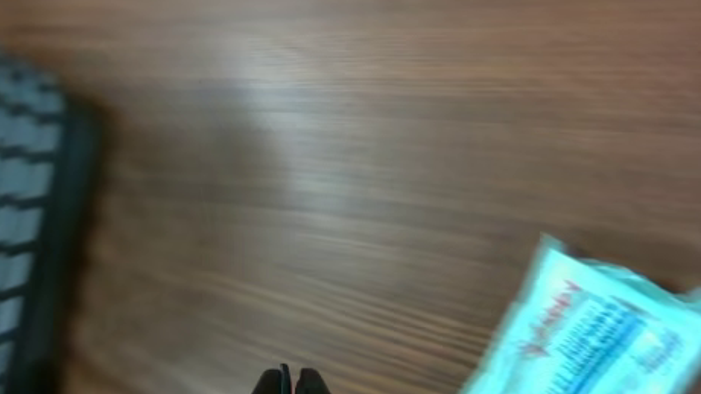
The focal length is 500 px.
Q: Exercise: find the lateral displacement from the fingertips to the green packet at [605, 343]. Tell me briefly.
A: Approximately 13.3 cm right.
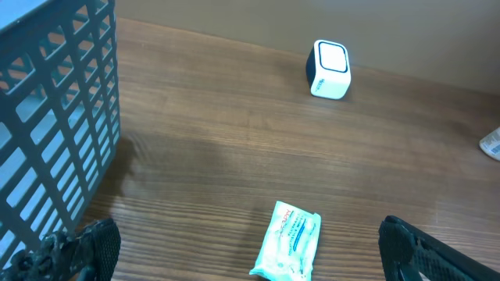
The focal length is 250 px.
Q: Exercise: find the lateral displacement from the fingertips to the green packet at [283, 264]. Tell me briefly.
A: Approximately 4.0 cm right.
